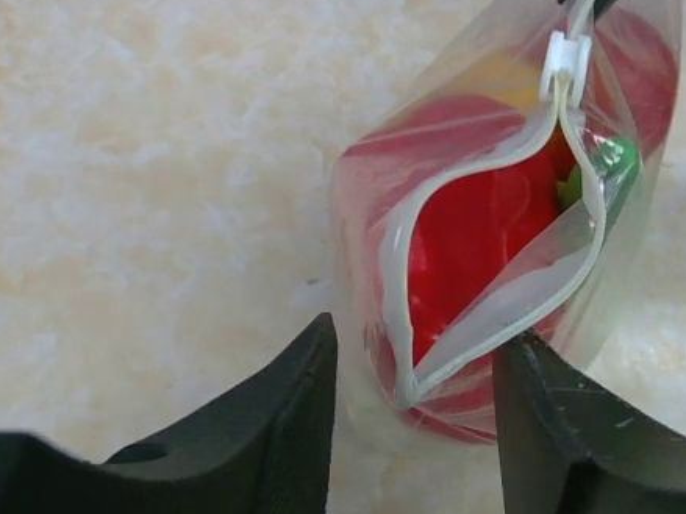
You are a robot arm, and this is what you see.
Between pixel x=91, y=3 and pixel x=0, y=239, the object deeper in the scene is pixel x=91, y=3.
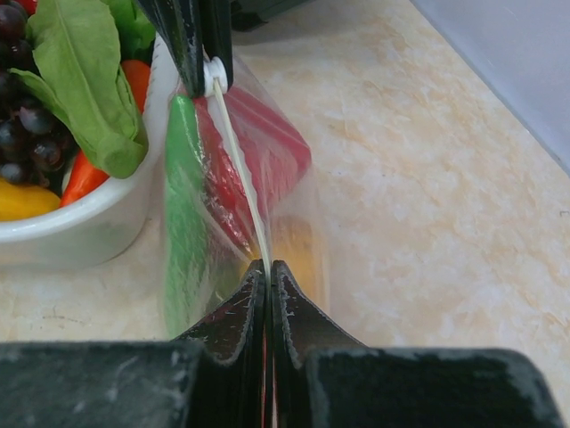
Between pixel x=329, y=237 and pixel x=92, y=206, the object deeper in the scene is pixel x=329, y=237.
